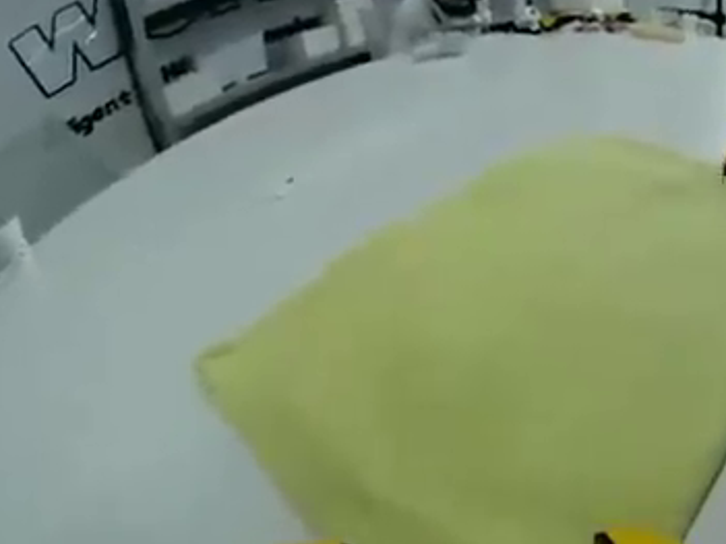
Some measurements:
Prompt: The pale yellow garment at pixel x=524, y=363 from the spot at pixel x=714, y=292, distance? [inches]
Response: ~4.5 inches.

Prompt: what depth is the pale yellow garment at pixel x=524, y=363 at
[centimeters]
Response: ~16.8 centimeters.

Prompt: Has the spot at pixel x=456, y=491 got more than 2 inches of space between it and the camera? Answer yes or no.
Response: Yes.

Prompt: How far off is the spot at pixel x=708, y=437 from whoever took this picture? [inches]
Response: ~4.5 inches.

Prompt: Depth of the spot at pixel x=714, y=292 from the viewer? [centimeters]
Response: ~16.9 centimeters.

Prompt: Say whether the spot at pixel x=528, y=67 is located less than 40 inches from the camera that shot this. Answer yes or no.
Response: Yes.

